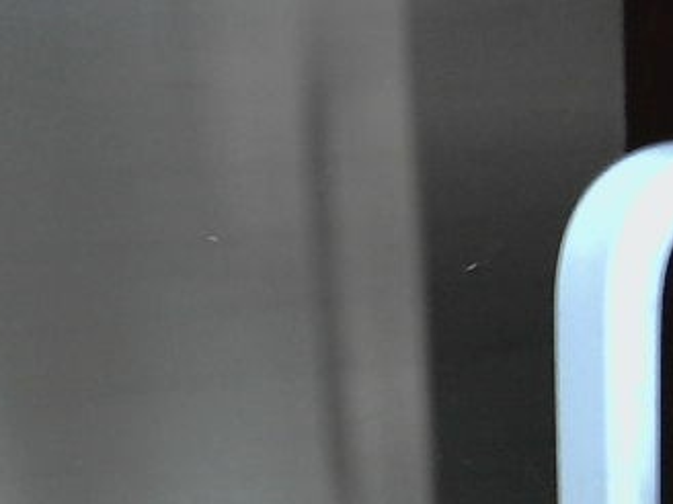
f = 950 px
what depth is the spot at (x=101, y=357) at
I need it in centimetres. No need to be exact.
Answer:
Approximately 25 centimetres.
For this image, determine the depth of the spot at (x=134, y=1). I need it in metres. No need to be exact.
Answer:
Approximately 0.25 metres.
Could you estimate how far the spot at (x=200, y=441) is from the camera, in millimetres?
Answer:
Approximately 264 millimetres.
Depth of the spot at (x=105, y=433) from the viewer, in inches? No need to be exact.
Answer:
Approximately 10 inches.
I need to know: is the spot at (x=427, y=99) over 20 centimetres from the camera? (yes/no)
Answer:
Yes.
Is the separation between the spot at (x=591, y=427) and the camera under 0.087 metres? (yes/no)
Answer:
No.
